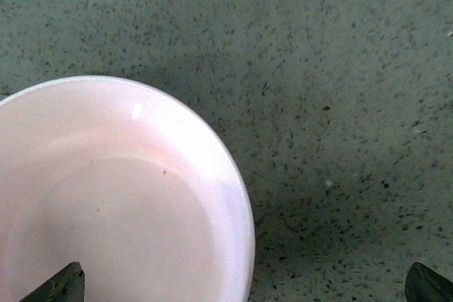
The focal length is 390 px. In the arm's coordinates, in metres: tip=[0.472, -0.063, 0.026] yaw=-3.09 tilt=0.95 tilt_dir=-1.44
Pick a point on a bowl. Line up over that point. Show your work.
Bowl: pixel (94, 171)
Where the gripper would land: (245, 286)
Offset right in the image ≈ -0.062 m
Offset up in the image ≈ 0.050 m
Image right, in the arm's axes = (cos(yaw), sin(yaw)) = (cos(-3.09), sin(-3.09)) = (-0.999, -0.052)
Image up, in the arm's axes = (-sin(yaw), cos(yaw)) = (0.052, -0.999)
Move = offset right × image right + offset up × image up = -0.062 × (-0.999, -0.052) + 0.050 × (0.052, -0.999) = (0.065, -0.047) m
New position = tip + move = (0.472, -0.063) + (0.065, -0.047) = (0.537, -0.110) m
Distance to move = √(0.065² + (-0.047)²) = 0.080 m
Lined up to begin with (within 0.02 m)? 0.080 ≥ 0.02, so no
